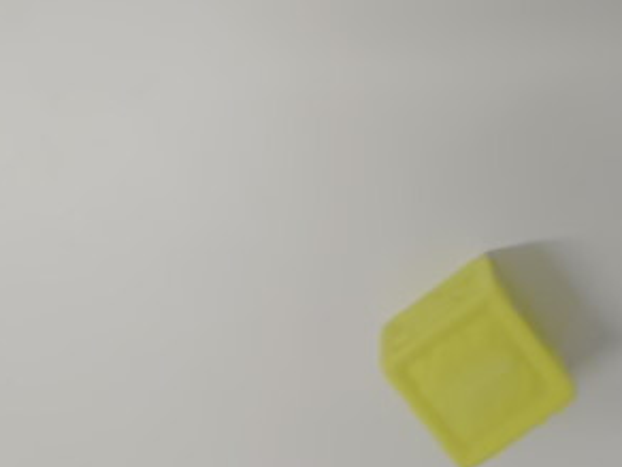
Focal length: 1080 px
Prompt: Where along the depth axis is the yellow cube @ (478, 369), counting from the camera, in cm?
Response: around 39.5 cm

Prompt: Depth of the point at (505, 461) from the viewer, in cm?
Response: around 45.2 cm

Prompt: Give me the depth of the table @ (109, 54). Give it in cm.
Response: around 43.5 cm

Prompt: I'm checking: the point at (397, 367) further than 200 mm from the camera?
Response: yes

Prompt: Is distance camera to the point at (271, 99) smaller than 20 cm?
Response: no

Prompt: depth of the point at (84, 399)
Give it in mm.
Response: around 464 mm

